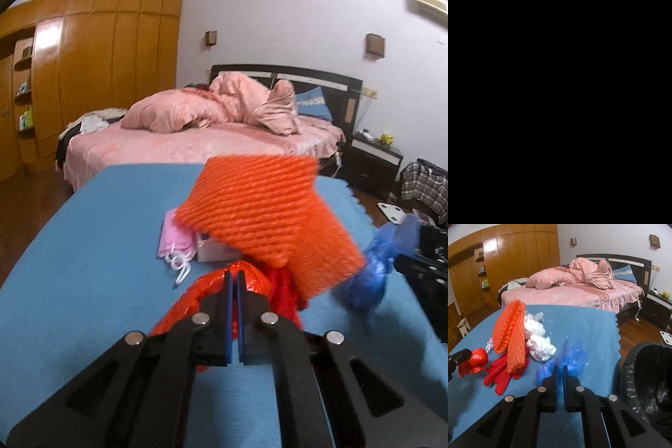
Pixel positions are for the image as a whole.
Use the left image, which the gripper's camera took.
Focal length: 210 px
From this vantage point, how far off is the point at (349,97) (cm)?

around 152.5 cm

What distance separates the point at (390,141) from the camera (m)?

around 1.407 m

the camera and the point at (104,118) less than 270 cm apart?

yes

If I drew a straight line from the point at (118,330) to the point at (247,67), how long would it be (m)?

around 2.819 m

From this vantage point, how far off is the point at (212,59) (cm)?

around 233.8 cm

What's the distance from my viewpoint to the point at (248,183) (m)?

around 0.198 m

